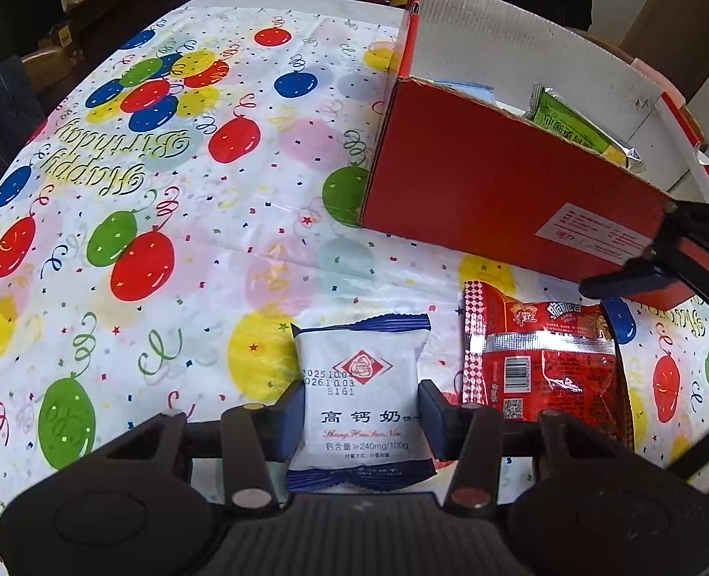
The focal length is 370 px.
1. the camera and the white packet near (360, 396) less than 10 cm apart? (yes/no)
no
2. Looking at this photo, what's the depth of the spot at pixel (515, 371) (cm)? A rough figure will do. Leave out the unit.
18
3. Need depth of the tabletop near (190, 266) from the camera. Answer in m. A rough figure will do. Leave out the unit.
0.20
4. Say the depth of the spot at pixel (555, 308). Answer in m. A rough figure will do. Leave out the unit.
0.19
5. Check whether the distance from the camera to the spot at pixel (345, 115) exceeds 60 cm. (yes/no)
no
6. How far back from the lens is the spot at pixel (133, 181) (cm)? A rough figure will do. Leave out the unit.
23
